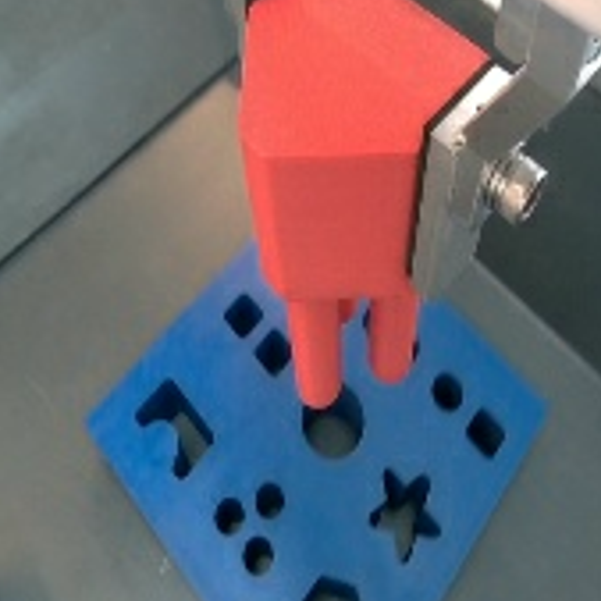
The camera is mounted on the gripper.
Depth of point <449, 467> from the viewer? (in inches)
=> about 14.5 inches
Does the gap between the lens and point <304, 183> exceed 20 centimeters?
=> no
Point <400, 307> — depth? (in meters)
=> about 0.162 meters
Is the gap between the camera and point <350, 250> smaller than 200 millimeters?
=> yes
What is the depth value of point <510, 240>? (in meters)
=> about 0.460 meters
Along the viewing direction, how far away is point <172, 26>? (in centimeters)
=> about 54.3 centimeters
